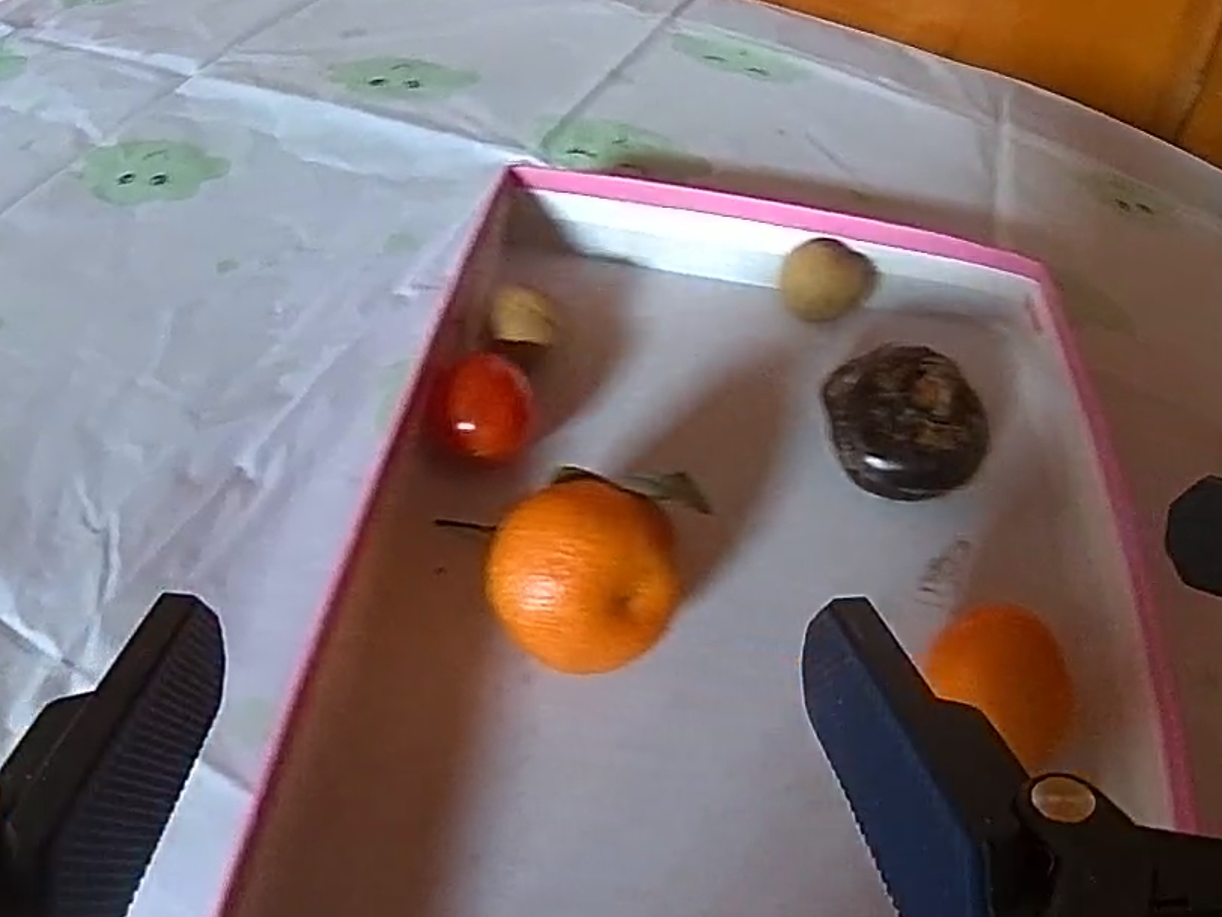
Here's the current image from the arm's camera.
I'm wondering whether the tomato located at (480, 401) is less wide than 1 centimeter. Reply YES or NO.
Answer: NO.
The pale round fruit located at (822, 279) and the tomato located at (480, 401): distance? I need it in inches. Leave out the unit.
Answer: 5
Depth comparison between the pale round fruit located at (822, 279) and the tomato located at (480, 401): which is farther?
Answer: pale round fruit
